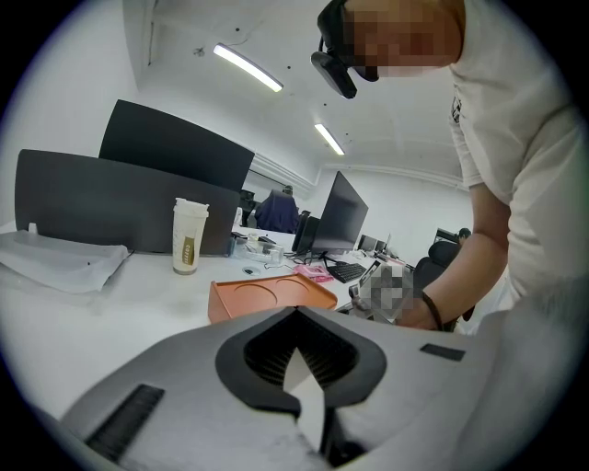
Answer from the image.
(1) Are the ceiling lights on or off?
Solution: Switched on
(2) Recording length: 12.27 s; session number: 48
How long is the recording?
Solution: The recording is 12.27 s long.
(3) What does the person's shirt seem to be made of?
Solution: Fabric
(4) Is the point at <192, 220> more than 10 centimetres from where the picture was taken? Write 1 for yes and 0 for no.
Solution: 1
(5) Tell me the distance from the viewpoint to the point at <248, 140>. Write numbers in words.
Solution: Two hundred ninety-two centimetres
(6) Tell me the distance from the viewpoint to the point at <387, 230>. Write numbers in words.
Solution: Three hundred nineteen centimetres
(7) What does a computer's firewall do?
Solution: It filters network traffic to block unwanted connections.
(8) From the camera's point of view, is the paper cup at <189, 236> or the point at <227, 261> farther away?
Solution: The point at <227, 261>
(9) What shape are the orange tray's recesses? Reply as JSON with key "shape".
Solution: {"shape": "round"}
